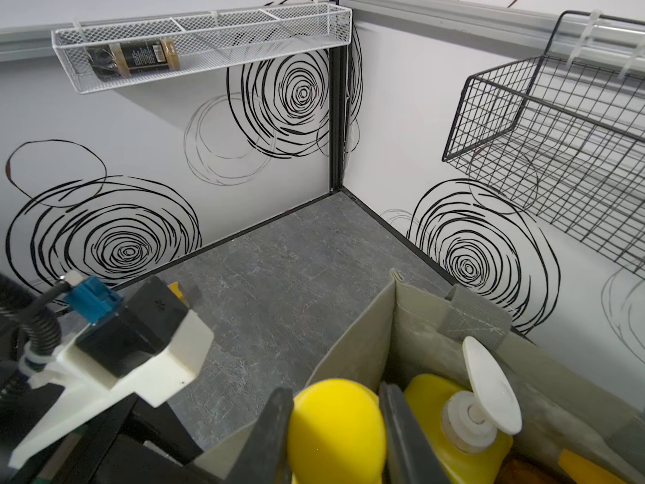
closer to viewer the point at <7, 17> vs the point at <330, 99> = The point at <7, 17>
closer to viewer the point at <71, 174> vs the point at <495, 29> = The point at <495, 29>
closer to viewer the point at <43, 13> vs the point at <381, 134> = The point at <43, 13>
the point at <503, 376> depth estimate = 0.183 meters
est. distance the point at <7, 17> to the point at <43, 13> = 0.038 meters
